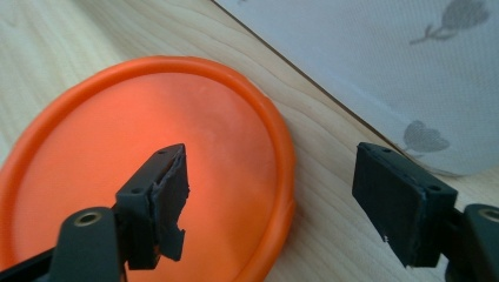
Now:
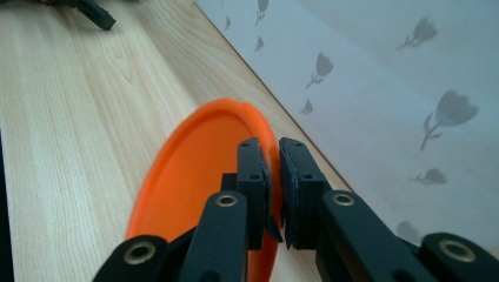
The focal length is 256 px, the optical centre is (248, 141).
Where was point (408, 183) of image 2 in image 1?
[412, 53]
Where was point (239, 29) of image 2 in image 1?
out of view
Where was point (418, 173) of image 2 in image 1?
[426, 23]
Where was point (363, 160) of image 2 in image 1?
[333, 41]
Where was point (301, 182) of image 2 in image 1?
on the gripper
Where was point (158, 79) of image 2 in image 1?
[52, 14]
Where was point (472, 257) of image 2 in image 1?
on the gripper
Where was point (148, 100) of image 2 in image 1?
[41, 44]
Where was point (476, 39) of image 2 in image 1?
out of view
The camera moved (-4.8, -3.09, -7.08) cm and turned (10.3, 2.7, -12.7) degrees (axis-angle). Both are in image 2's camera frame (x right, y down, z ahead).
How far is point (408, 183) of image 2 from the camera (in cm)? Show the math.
Match in image 1: (412, 53)
Lens distortion: small
Corrected for the turn = (412, 53) rotated by (-10.3, -2.7, 12.7) degrees = (400, 137)
Parallax in y = 137 - 183 = -46 px
Pixels from centre = 137 - 141 = -4 px
Depth = (focal length * move down - pixels from centre * move ahead) / parallax = (256 * (-3.09) - (-4) * (-7.08)) / (-46) = (-791.04 - 28.32) / (-46) = -819.36 / (-46) = 17.8 cm
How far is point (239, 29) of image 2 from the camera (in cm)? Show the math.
Match in image 1: out of view, so can't triangulate
Estimated depth ≈ 30.5 cm
